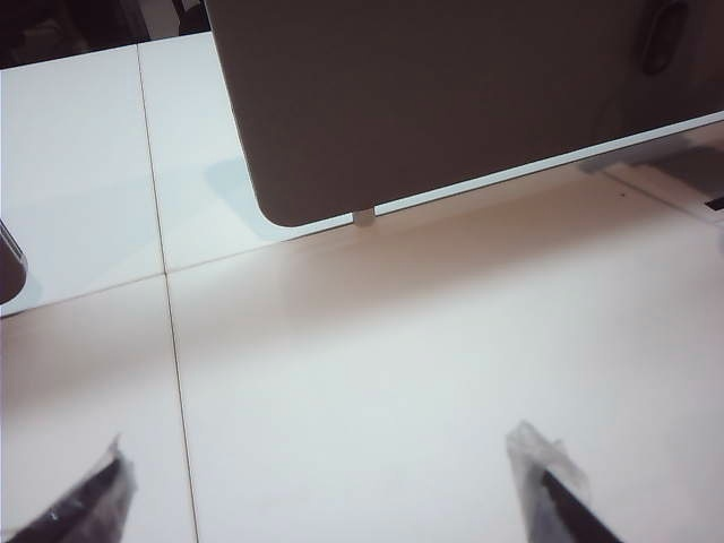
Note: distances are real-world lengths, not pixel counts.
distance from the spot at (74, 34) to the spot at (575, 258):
313.8 centimeters.
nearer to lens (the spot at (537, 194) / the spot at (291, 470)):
The spot at (291, 470).
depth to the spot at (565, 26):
45.6 centimeters.
